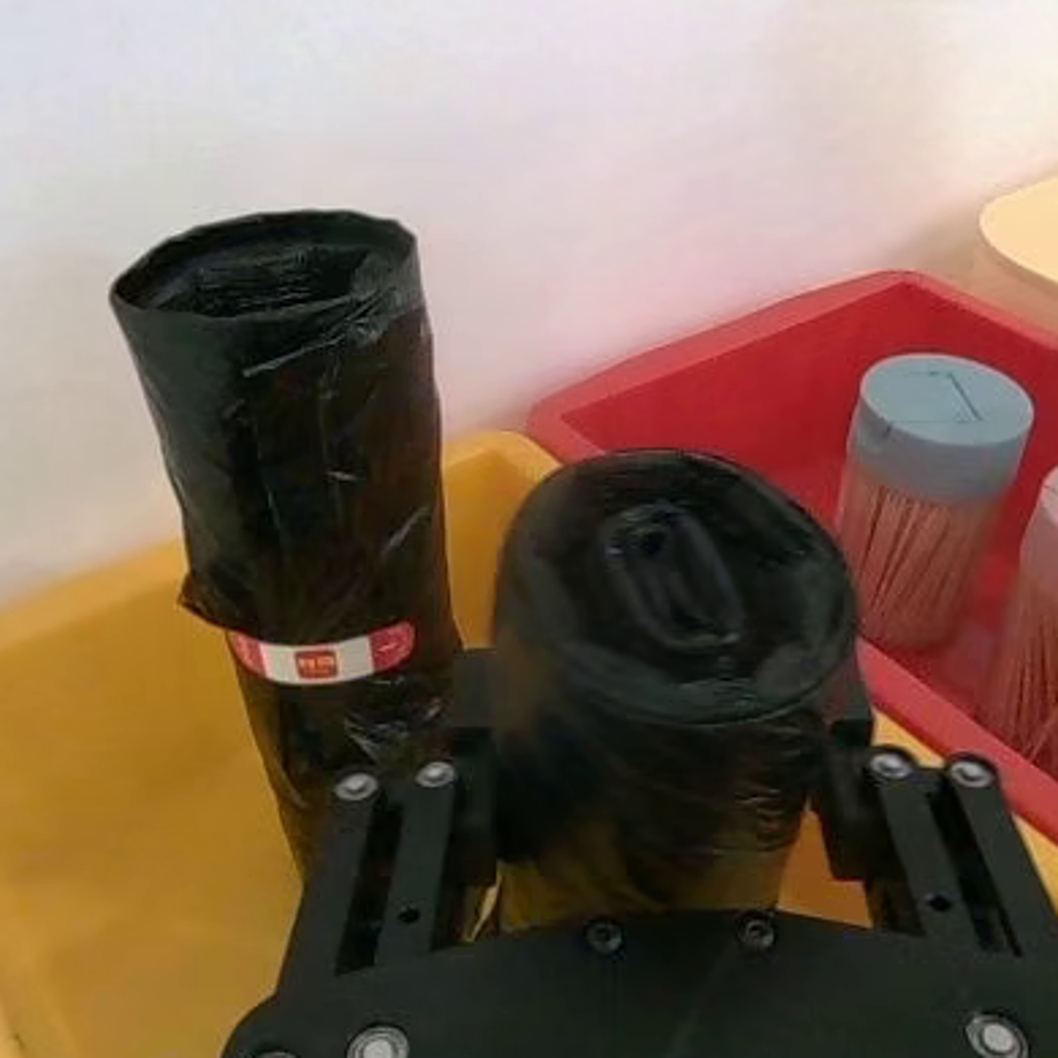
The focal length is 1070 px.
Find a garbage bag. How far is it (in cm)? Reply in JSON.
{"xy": [275, 329], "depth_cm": 16.2}
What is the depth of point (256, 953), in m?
0.261
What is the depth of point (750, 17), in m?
0.324
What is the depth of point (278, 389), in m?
0.167
